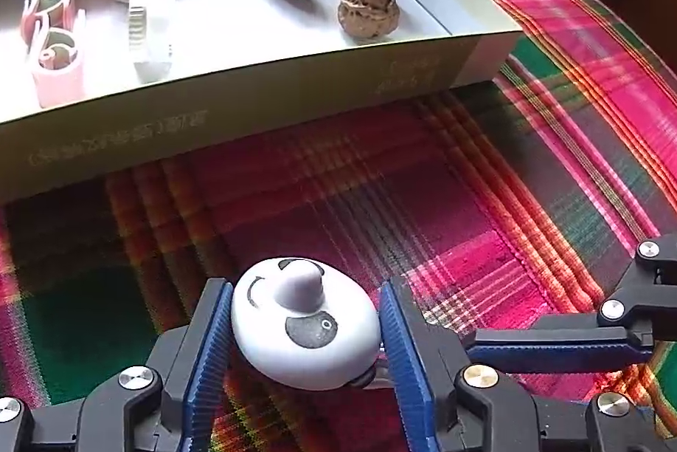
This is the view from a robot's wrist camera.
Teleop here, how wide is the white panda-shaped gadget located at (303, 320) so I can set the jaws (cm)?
About 3.6 cm, judging by the image.

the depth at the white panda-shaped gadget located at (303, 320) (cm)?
Looks like 10.5 cm.

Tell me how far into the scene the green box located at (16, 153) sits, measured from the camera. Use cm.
The green box located at (16, 153) sits about 11.2 cm away.

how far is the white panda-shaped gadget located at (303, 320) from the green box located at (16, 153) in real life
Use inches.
That's roughly 3.6 in.

